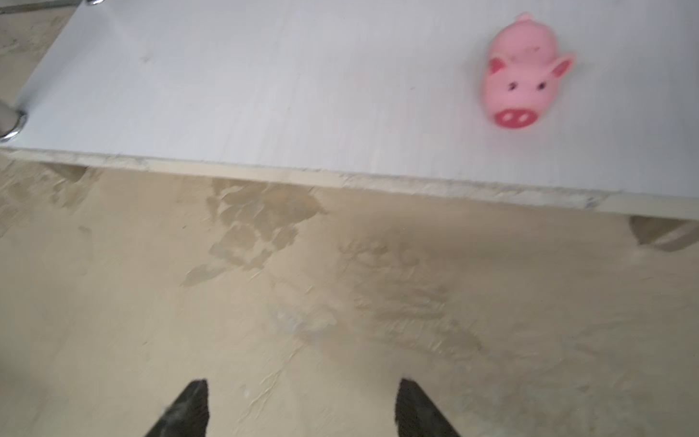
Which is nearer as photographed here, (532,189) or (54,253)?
(532,189)

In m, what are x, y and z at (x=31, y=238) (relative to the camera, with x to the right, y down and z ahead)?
(-0.301, 0.018, 0.266)

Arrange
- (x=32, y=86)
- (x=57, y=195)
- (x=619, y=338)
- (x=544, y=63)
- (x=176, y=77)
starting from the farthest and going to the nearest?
(x=57, y=195) > (x=32, y=86) > (x=176, y=77) > (x=619, y=338) > (x=544, y=63)

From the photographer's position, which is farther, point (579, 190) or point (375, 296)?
point (375, 296)

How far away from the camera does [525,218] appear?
0.734 ft

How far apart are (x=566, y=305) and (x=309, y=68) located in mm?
200

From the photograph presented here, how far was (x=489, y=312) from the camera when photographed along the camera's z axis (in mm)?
203

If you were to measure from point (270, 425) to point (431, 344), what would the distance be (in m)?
0.105

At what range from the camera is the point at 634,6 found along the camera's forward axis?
0.644 feet

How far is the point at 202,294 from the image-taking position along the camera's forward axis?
226 mm

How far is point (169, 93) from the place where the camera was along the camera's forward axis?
0.222 meters

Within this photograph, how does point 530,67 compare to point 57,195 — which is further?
point 57,195

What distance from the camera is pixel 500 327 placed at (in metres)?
0.199

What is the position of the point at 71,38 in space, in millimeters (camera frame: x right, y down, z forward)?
(-265, -161, 274)

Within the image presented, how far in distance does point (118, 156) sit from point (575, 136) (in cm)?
26.6

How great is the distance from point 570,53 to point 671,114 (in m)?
0.051

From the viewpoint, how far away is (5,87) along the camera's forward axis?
37.7 centimetres

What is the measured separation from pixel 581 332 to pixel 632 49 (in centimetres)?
13.7

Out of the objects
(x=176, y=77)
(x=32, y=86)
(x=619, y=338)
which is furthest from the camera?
(x=32, y=86)

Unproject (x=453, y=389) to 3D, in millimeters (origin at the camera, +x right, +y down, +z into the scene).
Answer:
(55, 87, 189)

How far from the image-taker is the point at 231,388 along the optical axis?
19.8cm

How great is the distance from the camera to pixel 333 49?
21.5 centimetres

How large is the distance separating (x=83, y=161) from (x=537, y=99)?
29.0cm
